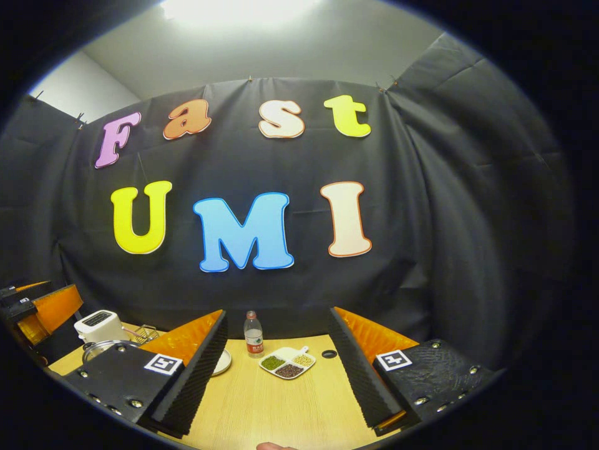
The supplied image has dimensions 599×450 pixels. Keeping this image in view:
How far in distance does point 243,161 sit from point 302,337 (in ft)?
2.628

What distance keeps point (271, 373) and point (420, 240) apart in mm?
748

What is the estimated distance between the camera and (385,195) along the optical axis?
72.2 cm

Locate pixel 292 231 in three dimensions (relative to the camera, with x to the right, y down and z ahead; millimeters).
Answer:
(-24, 26, 688)

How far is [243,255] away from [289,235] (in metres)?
0.175

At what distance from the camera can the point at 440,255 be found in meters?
0.604

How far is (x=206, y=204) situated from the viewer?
643 millimetres

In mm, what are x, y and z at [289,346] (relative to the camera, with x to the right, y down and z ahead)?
(-22, 514, 618)

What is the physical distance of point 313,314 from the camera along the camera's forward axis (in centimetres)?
68.8

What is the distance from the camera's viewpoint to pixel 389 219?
2.360 ft

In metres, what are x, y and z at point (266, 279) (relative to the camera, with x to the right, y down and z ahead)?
(-0.115, 0.216, 0.672)

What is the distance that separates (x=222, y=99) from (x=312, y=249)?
2.689 feet

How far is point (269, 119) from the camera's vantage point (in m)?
0.695

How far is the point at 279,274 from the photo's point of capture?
678mm

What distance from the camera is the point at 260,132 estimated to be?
2.241ft

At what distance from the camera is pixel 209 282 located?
2.109ft

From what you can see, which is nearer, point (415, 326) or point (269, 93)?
point (415, 326)

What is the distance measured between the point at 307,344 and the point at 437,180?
874 millimetres

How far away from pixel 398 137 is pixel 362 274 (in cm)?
66.9
